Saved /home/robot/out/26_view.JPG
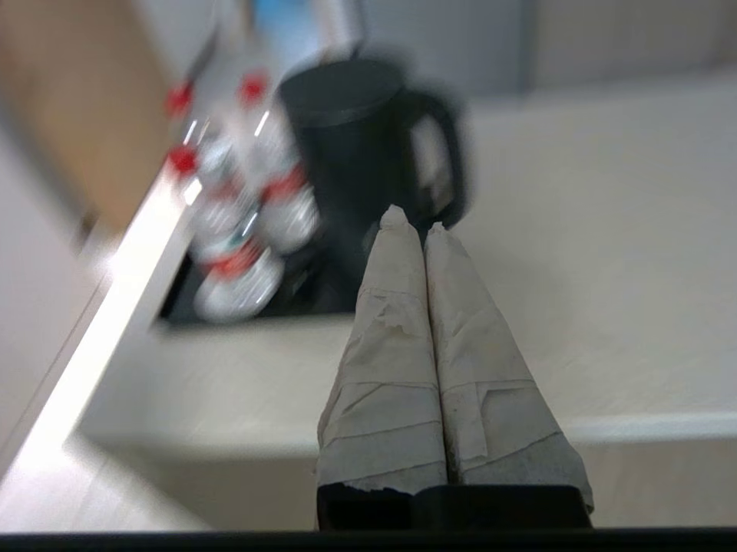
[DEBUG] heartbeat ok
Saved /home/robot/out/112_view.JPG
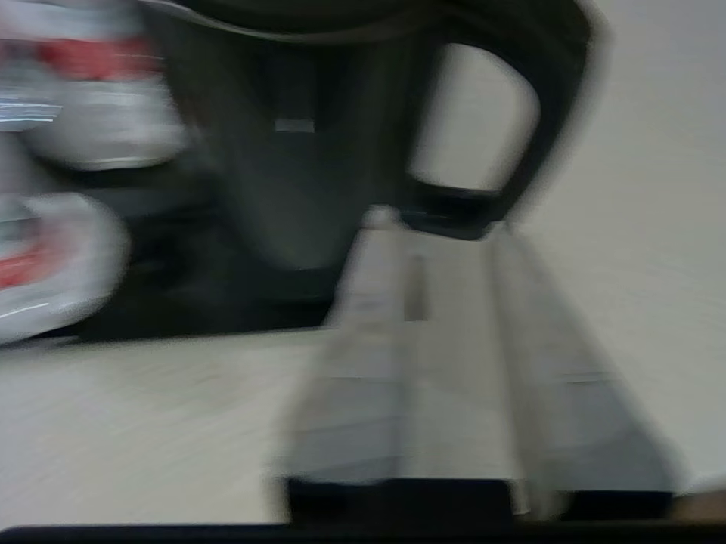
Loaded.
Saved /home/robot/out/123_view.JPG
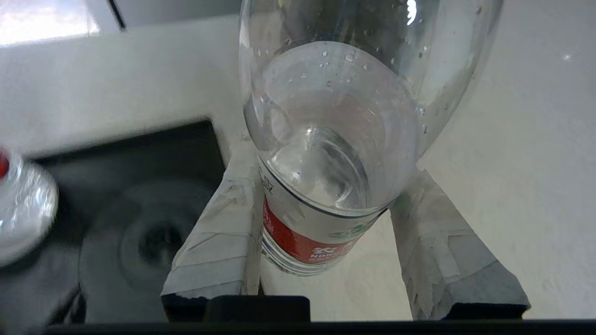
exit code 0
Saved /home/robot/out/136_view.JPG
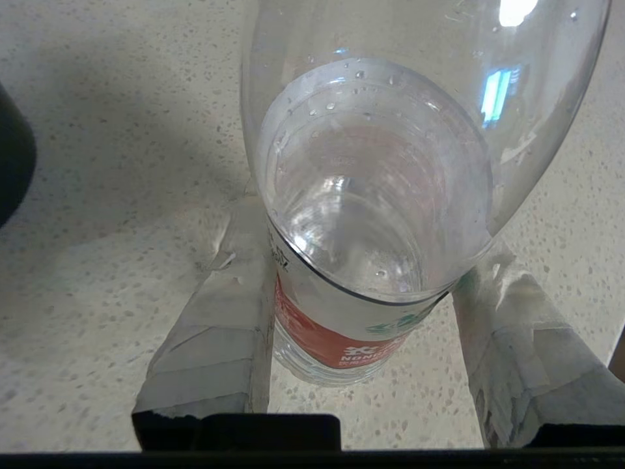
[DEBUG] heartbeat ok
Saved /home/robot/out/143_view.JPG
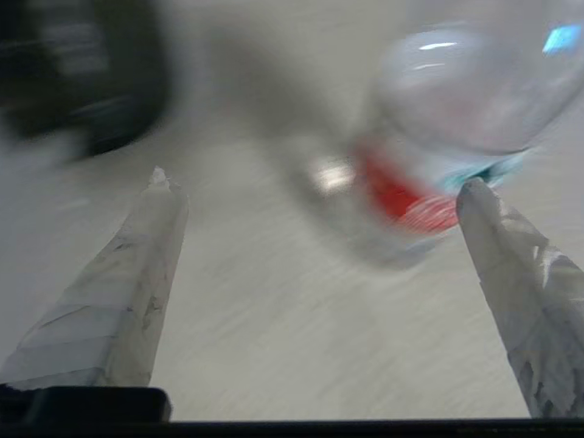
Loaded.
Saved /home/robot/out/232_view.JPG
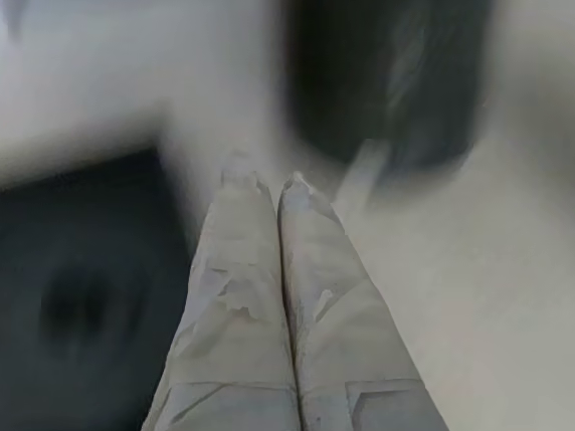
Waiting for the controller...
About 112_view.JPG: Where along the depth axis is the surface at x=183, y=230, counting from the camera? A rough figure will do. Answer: 32 centimeters
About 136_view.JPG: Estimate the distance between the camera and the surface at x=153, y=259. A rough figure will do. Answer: 19 centimeters
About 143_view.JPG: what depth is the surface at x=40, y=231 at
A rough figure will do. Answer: 20 centimeters
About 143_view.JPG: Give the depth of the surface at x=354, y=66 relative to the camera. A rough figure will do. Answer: 29 centimeters
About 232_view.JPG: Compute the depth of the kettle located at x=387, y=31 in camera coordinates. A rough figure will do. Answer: 30 centimeters
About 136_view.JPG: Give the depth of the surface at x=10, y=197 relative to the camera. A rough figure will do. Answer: 19 centimeters
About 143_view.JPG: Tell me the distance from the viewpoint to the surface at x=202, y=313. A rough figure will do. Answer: 19 centimeters
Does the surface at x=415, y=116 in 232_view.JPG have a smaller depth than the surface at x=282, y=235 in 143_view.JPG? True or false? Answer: False
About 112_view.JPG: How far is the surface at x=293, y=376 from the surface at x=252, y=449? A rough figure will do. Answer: 5 centimeters
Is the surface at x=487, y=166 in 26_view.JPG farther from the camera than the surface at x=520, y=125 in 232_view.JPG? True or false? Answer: True
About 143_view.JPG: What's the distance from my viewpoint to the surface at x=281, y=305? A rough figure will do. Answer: 19 centimeters
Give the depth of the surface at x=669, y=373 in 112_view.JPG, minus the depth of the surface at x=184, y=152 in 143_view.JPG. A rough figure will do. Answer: 11 centimeters
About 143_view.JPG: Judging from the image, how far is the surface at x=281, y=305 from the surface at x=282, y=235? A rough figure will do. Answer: 4 centimeters
